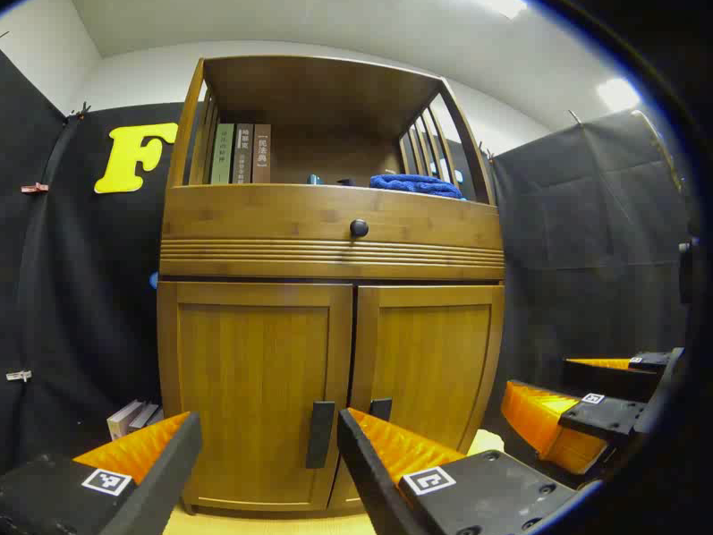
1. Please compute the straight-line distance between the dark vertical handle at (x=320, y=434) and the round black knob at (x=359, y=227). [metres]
About 0.341 metres, straight-line.
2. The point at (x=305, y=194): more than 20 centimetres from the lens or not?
yes
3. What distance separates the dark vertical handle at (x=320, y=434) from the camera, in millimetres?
It's 350 millimetres away.
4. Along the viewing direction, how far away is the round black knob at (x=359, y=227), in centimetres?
The depth is 39.8 centimetres.
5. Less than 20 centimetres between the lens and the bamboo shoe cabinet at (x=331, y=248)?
no
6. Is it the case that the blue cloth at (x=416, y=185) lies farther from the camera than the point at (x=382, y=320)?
yes
